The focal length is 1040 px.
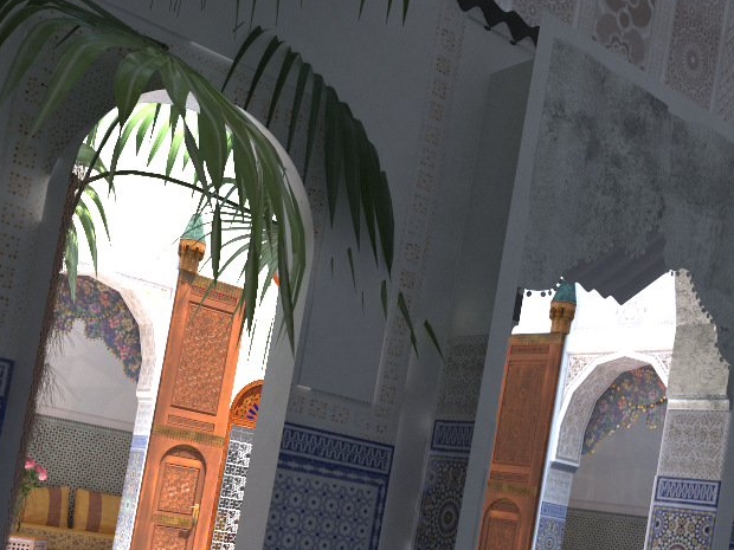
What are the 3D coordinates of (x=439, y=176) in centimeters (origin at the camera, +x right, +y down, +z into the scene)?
(22, -29, 323)

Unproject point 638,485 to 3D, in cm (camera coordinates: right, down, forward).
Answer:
(255, 195, 946)

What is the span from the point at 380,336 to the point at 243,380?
5.06 m

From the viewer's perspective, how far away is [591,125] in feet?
10.5

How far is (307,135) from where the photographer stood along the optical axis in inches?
117

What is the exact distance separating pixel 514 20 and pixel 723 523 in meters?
1.80

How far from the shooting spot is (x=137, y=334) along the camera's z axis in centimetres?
784

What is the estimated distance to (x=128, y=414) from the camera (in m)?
9.82

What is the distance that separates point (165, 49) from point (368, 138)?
2.43 ft

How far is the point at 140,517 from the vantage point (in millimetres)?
7298

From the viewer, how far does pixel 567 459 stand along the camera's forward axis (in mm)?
7383

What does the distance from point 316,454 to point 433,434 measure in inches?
16.6

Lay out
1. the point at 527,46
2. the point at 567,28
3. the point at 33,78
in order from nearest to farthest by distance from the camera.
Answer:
the point at 33,78 < the point at 567,28 < the point at 527,46

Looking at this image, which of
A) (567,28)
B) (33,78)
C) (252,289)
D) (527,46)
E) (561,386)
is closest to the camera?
(252,289)

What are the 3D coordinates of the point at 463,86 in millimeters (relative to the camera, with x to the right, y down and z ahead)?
(298, -563, 3331)

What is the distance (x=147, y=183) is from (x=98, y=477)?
327cm

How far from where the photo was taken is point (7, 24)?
87.6 inches

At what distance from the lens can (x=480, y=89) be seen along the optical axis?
133 inches

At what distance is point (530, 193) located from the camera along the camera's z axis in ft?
9.99

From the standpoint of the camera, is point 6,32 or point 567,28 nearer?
point 6,32

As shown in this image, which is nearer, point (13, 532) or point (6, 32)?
point (6, 32)

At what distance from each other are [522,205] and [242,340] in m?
5.21

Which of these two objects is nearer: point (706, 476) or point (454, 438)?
point (454, 438)
